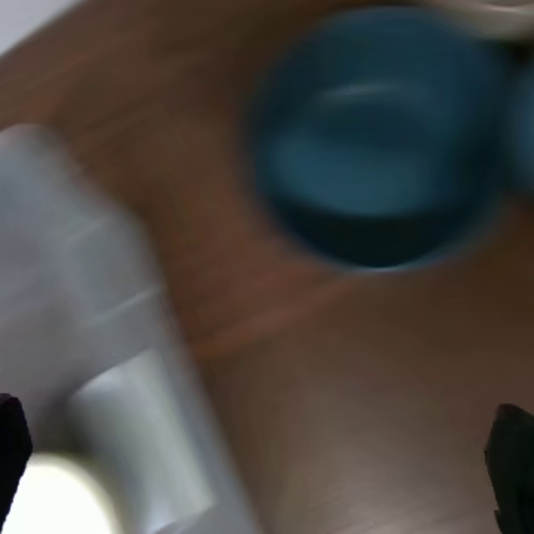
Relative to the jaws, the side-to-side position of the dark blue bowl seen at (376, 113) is 8.9 cm to the right.
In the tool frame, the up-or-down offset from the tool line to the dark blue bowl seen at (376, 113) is 2.6 cm up.
